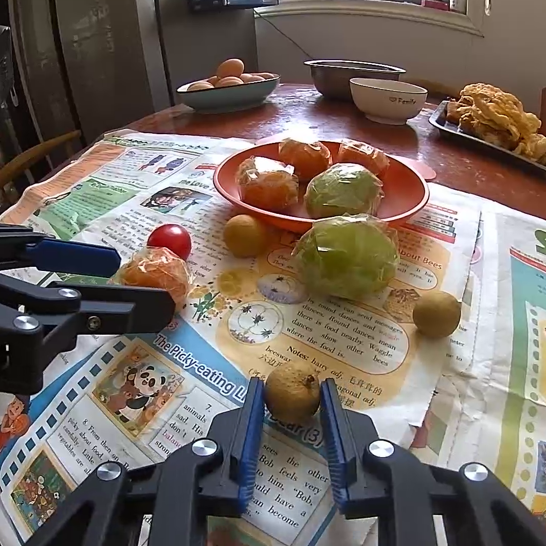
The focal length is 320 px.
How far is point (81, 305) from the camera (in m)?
0.09
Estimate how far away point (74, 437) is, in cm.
11.7
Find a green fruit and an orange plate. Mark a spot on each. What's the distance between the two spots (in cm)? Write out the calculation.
Green fruit: pixel (347, 255), depth ≈ 13.9 cm
Orange plate: pixel (404, 188), depth ≈ 21.4 cm
Gap across the image ≈ 9.0 cm
Depth gap = 21.4 - 13.9 = 7.5 cm
Total distance = √(gap across the image² + depth gap²) = √(9.0² + 7.5²) = 11.7 cm
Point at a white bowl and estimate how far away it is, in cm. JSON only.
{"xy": [390, 103], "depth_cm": 33.9}
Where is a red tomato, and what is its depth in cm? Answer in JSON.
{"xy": [173, 237], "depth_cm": 17.4}
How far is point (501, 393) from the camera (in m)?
0.12
